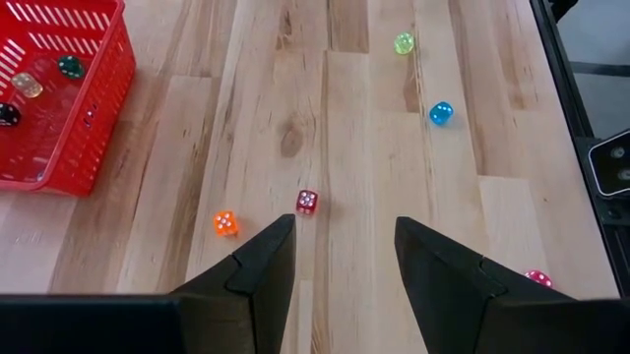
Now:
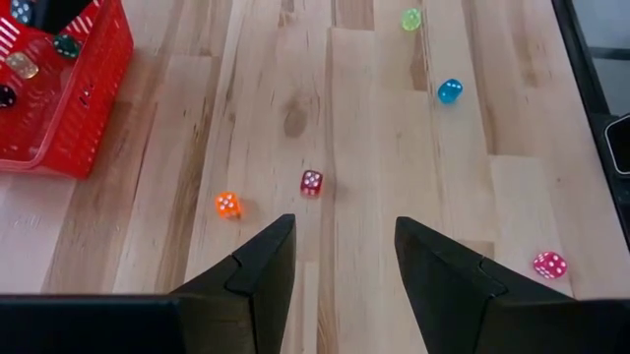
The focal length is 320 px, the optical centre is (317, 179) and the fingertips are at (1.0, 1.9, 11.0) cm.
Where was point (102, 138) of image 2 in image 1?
[104, 156]
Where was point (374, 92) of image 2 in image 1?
[368, 114]
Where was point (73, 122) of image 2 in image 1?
[77, 141]
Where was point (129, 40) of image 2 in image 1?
[132, 62]
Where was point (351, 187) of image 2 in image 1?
[346, 206]
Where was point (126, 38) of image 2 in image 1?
[129, 60]
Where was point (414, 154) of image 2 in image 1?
[406, 175]
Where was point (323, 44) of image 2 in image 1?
[319, 67]
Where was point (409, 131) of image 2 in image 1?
[402, 152]
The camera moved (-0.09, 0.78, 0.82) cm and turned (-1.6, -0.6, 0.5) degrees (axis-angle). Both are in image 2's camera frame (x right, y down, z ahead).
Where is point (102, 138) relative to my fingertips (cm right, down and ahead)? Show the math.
Same point in image 1: (104, 156)
Lens distortion: small
Without the rotation = (104, 156) rotated by (1.6, 0.6, -0.5) degrees = (108, 149)
Disparity in y = 149 - 138 = 11 px
Pixels from centre = 149 - 179 = -30 px
Depth = (focal length × move down - pixels from centre × move ahead) / disparity = (320 × 0.78 - (-30) × 0.82) / 11 = (249.6 - (-24.6)) / 11 = 274.2 / 11 = 24.9 cm
Right of the camera ≈ -16.9 cm
Down from the camera ≈ -3.3 cm
Offset = (right, down, depth) - fingertips = (-16.9, -3.3, 24.9) - (1.0, 1.9, 11.0) = (-17.9, -5.2, 13.9) cm
Between the fingers? no
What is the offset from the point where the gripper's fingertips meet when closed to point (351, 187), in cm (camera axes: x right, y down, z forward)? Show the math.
Same point in image 1: (346, 206)
Lens distortion: small
Without the rotation = (346, 206) rotated by (1.6, 0.6, -0.5) degrees = (350, 197)
Disparity in y = 197 - 187 = 10 px
Pixels from centre = 197 - 179 = 18 px
Depth = (focal length × move down - pixels from centre × move ahead) / disparity = (320 × 0.78 - 18 × 0.82) / 10 = (249.6 - 14.76) / 10 = 234.84 / 10 = 23.5 cm
Right of the camera = (x - centre x) × depth / focal length = (351 - 317) × 23.5 / 320 = 2.5 cm
Down from the camera = (y - centre y) × depth / focal length = (187 - 179) × 23.5 / 320 = 0.6 cm
Offset = (right, down, depth) - fingertips = (2.5, 0.6, 23.5) - (1.0, 1.9, 11.0) = (1.5, -1.3, 12.5) cm
Between the fingers? no
